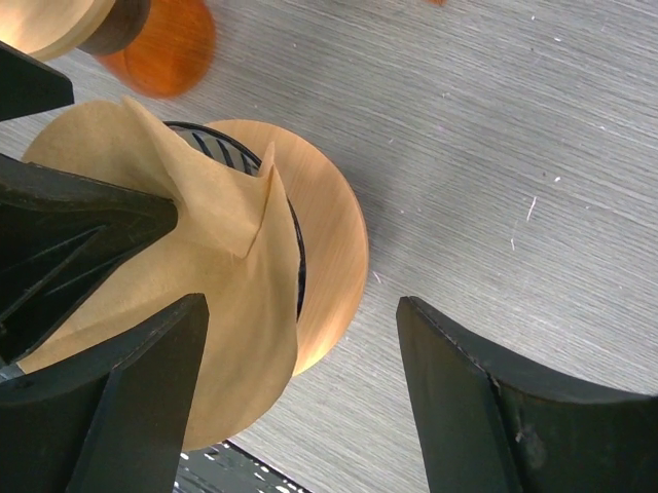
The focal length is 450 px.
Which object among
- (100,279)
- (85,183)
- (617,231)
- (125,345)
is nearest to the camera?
(125,345)

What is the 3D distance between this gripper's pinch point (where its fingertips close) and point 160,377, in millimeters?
55

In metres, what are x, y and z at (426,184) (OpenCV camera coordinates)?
(0.068, -0.044, 0.318)

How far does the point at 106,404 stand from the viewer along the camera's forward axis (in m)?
0.076

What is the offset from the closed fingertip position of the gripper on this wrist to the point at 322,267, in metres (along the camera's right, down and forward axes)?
(0.007, -0.011, 0.040)

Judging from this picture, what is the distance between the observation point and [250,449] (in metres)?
0.354

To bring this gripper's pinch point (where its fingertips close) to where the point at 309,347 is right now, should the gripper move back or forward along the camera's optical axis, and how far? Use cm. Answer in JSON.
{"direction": "forward", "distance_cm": 4.3}

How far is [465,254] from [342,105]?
13.8cm

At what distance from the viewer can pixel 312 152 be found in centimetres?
18.8

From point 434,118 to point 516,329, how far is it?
6.18 inches

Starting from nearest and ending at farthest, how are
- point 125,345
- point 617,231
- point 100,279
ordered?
point 125,345 < point 100,279 < point 617,231

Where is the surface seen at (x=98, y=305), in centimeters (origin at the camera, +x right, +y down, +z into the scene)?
(-8.7, 2.2, 16.3)

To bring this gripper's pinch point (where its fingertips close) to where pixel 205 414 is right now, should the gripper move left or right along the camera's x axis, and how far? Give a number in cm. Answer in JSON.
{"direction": "left", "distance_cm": 2.8}

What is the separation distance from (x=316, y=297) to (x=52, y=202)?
10.8cm

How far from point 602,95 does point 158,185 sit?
11.24 inches

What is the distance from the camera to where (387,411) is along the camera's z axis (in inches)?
13.05

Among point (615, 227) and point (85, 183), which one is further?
point (615, 227)

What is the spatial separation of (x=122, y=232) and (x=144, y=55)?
19.5 centimetres

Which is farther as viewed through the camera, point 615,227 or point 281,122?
point 281,122

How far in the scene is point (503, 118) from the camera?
30.7 cm

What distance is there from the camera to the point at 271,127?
0.191 metres

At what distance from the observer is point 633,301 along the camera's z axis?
0.974 ft

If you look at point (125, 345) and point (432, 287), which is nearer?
point (125, 345)

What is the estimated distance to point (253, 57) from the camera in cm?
33.8

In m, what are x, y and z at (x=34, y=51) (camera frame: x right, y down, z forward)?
(-0.147, -0.097, 0.214)

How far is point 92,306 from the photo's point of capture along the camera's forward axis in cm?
16.2

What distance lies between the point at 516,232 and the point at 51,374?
29.2 centimetres
